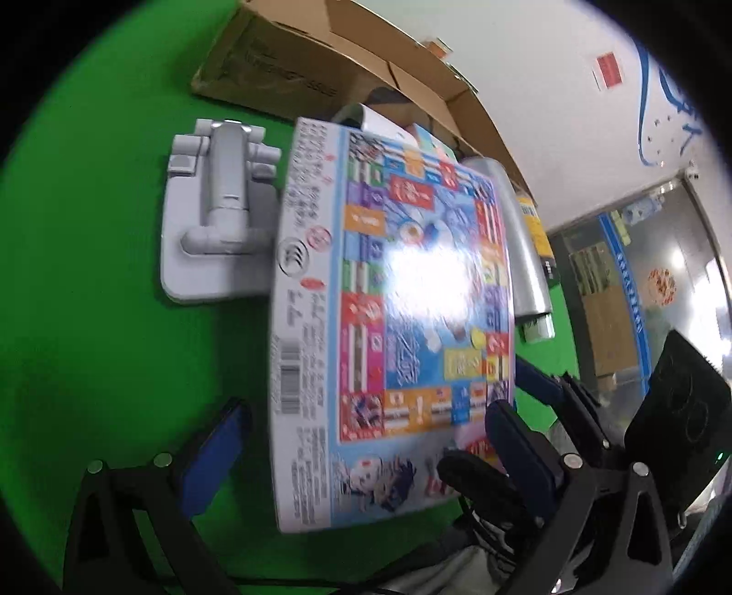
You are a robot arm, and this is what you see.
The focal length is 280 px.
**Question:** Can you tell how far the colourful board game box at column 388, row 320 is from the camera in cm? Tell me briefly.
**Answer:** That's 10.2 cm.

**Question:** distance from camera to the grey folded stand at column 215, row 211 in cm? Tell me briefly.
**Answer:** 10.2 cm, roughly.

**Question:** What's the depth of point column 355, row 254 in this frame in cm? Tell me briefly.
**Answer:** The camera is 9.8 cm from point column 355, row 254.

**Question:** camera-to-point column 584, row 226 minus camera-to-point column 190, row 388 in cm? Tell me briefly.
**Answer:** It's 176.4 cm farther away.

